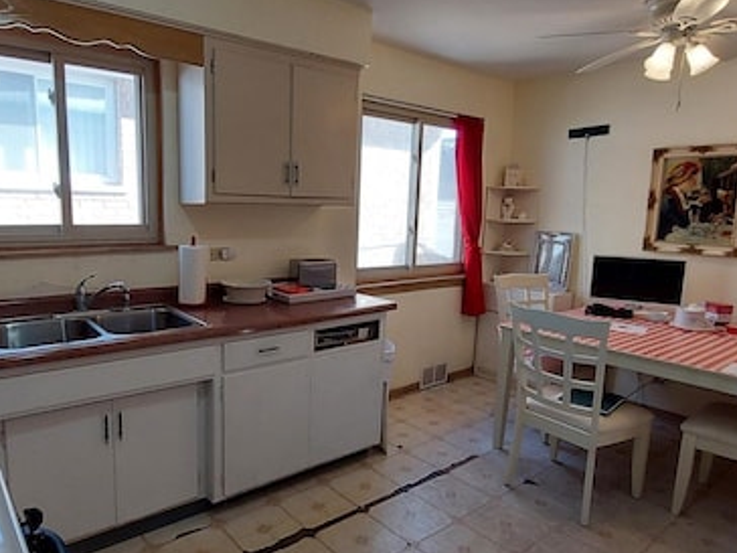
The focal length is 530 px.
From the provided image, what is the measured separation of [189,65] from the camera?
2.33 m

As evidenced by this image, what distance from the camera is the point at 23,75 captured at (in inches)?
81.3

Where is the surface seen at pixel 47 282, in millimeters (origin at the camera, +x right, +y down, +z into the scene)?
(-1380, 26, 2128)

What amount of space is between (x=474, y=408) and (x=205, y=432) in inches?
82.3

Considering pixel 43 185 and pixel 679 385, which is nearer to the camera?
pixel 43 185

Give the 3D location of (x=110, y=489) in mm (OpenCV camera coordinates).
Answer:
(-973, 798, 1884)

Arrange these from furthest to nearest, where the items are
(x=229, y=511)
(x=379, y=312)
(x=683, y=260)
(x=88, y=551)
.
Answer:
1. (x=683, y=260)
2. (x=379, y=312)
3. (x=229, y=511)
4. (x=88, y=551)

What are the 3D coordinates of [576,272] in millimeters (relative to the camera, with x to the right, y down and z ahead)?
(1490, -29, 4104)

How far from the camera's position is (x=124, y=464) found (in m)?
1.91

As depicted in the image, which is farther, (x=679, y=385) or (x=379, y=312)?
(x=679, y=385)

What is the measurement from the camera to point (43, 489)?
5.68 ft

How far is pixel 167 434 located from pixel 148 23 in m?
1.67

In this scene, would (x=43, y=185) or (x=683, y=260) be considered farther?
(x=683, y=260)

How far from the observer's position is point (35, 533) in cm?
86

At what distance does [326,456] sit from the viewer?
2570 millimetres

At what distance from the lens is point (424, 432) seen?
3223 mm

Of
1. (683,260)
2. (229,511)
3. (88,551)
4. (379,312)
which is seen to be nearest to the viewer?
(88,551)

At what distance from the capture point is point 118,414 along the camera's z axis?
1869mm

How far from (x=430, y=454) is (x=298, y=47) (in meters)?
2.22

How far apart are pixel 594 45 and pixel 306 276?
88.3 inches

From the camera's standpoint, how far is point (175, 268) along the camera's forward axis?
2.50 m

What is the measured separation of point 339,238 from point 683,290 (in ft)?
6.85

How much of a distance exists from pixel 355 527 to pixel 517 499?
82 centimetres
